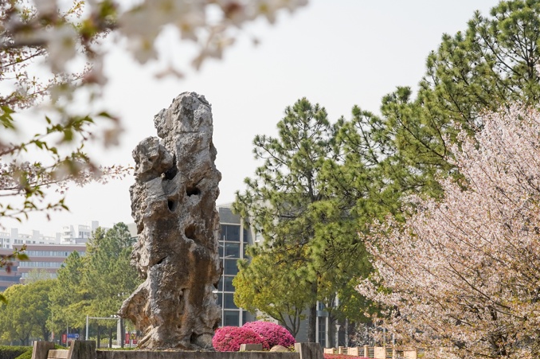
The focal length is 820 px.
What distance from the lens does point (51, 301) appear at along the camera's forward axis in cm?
7770

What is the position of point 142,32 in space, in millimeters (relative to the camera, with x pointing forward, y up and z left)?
(2054, 368, 317)

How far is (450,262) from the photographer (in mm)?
17845

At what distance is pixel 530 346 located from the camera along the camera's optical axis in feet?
54.2

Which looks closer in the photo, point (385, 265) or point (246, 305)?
point (385, 265)

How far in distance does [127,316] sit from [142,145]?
3771 millimetres

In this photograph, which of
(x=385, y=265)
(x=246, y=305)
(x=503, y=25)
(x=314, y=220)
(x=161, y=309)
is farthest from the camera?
(x=246, y=305)

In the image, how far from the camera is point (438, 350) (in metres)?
18.6

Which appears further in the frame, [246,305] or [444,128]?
[246,305]

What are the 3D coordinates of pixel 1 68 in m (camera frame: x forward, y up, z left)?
(6.53, 0.90, 2.15)

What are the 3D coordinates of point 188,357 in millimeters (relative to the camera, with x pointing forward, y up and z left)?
(14935, -3266, 1493)

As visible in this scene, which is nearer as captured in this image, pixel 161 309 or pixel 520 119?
pixel 161 309

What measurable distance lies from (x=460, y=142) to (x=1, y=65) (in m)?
19.9

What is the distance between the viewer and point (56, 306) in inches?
2919

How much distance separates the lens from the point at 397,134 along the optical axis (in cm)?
2749

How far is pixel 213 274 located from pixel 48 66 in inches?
588

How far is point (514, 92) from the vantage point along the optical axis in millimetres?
25609

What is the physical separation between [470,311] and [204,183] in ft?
21.5

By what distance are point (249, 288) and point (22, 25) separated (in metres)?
43.6

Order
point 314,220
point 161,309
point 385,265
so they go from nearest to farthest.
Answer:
point 161,309, point 385,265, point 314,220

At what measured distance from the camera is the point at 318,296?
141 feet

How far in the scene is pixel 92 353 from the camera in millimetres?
14237

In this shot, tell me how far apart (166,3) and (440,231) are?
17.3 meters
